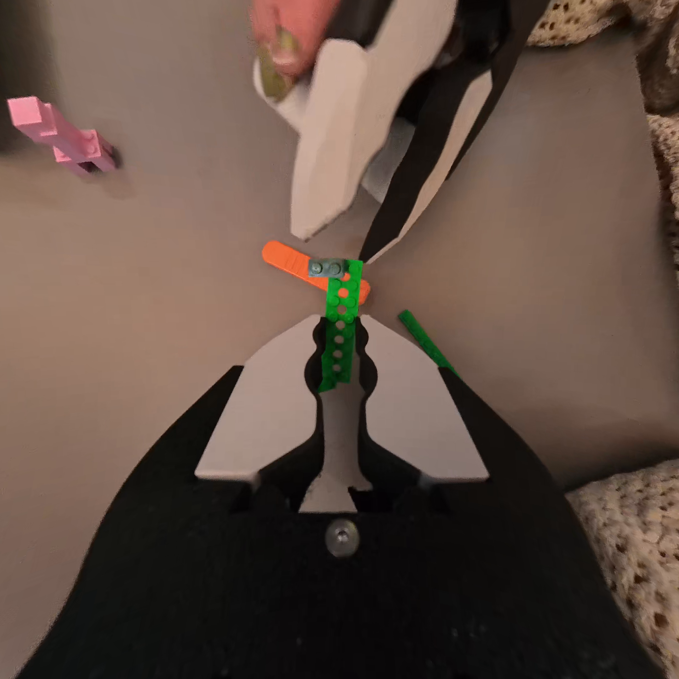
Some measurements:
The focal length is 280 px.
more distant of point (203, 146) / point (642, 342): Point (642, 342).
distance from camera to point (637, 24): 21.8 cm.
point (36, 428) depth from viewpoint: 17.3 cm.
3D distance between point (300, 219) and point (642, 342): 27.6 cm.
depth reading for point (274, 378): 9.0 cm.
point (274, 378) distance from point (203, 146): 18.1 cm.
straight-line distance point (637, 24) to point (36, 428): 50.8 cm.
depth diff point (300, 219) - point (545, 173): -10.8 cm.
